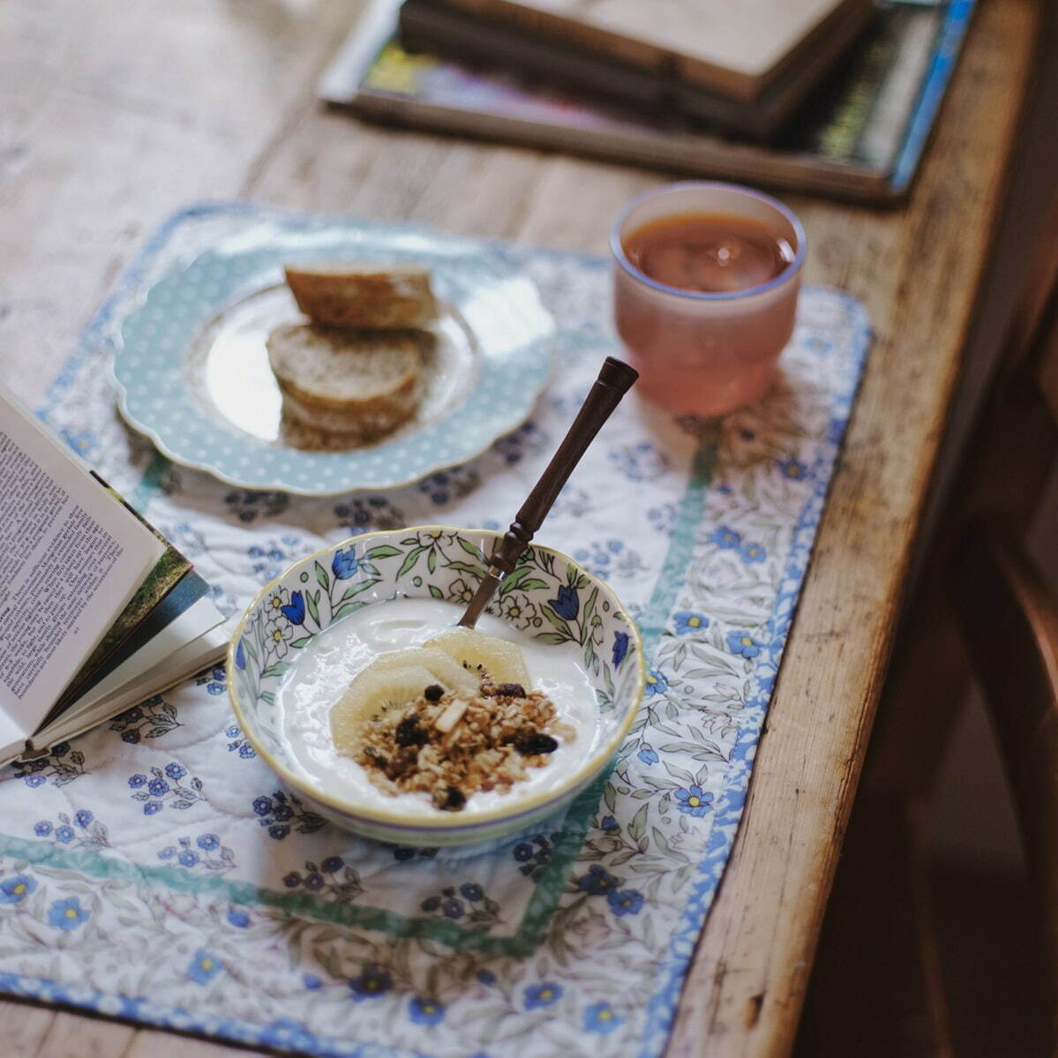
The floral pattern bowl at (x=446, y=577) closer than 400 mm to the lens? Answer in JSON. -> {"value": false}
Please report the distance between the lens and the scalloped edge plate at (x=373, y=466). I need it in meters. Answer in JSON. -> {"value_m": 0.746}
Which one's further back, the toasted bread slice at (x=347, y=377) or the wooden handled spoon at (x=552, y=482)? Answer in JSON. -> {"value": "toasted bread slice"}
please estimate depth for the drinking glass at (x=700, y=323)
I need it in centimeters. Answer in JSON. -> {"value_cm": 74.9}
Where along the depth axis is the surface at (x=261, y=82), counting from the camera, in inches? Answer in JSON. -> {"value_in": 39.8}
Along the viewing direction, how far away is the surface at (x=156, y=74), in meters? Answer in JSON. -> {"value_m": 1.017}
